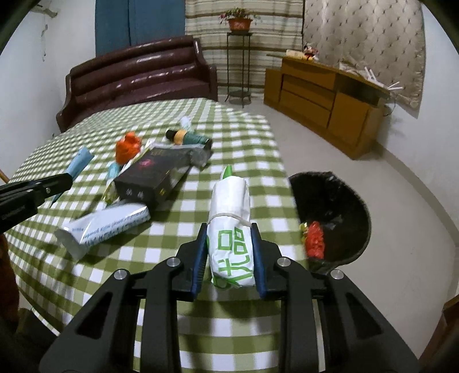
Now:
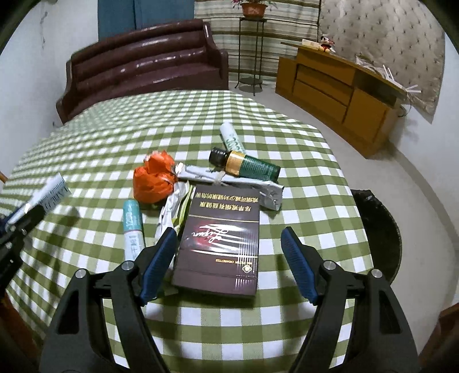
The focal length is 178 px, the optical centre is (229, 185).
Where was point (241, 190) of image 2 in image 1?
[178, 150]
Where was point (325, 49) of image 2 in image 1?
[308, 57]
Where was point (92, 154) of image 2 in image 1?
[90, 146]
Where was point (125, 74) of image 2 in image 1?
[121, 89]
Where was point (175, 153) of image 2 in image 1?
[148, 139]
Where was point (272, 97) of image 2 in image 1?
[261, 108]
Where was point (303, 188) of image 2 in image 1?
[232, 152]
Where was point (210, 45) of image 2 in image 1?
[200, 60]
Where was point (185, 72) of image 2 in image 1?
[177, 87]
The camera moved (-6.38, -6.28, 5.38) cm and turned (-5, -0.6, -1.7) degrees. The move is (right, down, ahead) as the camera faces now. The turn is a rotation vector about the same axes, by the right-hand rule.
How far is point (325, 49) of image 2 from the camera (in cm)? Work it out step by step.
Match in image 1: (308, 57)
Lens distortion: too large to triangulate
Depth ~ 105.5 cm
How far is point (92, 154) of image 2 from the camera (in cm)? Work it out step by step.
Match in image 1: (90, 146)
Lens distortion: too large to triangulate
Depth ~ 20.9 cm
